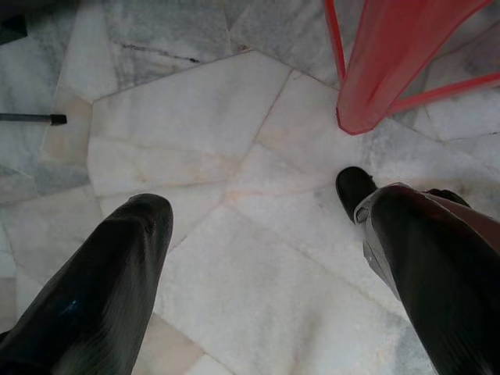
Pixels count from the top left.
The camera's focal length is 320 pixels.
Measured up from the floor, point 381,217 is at 539 mm.
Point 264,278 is 0 mm above the floor.
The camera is 642 mm above the floor.
